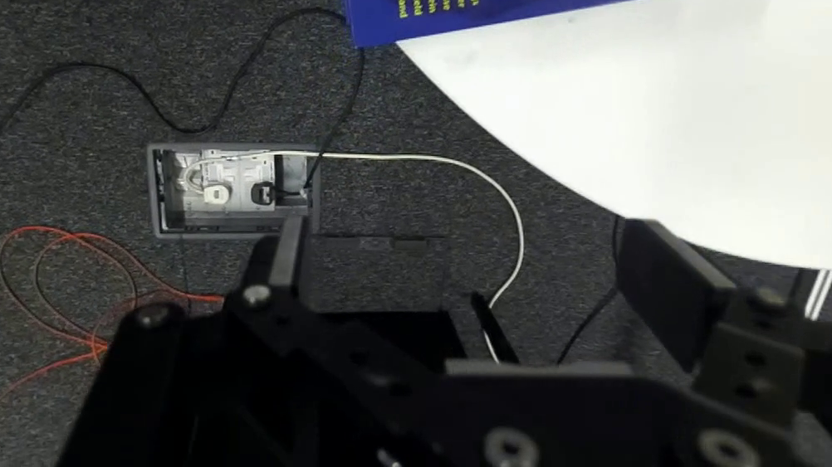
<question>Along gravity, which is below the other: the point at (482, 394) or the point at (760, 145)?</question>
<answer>the point at (760, 145)</answer>
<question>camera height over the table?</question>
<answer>36.7 centimetres</answer>
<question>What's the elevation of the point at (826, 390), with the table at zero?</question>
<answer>28.9 centimetres</answer>
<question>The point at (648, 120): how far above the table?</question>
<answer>0.0 centimetres</answer>
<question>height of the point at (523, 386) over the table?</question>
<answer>30.2 centimetres</answer>
